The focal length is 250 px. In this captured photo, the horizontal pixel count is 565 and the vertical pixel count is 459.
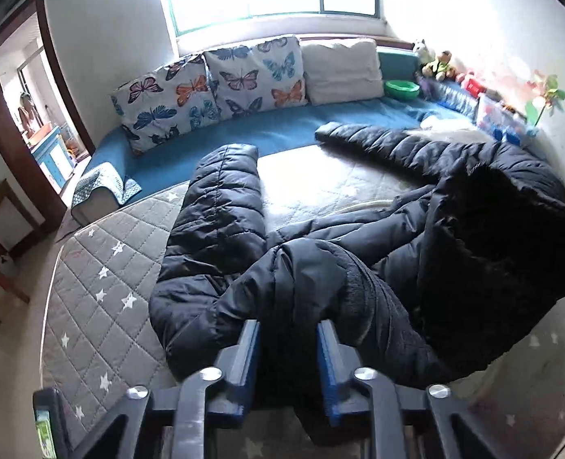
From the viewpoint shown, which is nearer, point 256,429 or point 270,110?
point 256,429

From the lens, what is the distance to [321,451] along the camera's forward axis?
173 mm

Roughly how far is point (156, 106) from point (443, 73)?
203.9cm

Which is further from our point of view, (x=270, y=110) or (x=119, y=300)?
(x=270, y=110)

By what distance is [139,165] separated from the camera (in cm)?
132.0

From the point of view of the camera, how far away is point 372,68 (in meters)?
1.398

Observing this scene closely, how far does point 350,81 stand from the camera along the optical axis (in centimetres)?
144.9

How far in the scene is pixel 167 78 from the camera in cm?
121.8

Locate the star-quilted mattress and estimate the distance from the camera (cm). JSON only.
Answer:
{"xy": [98, 287], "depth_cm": 32.5}

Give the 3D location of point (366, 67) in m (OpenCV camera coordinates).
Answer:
(0.556, -1.126, 1.391)

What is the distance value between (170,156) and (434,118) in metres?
1.679

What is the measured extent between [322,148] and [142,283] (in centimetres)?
40.3

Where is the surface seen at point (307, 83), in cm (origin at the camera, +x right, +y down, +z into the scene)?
(16.0, -96.4, 144.3)

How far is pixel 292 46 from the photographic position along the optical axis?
125.5 cm

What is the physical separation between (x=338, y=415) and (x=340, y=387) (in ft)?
0.039

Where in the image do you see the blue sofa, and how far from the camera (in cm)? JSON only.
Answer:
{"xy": [273, 129], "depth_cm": 136.6}

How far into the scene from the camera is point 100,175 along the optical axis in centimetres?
92.9

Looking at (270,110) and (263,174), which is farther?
(270,110)

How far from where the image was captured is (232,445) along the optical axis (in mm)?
182
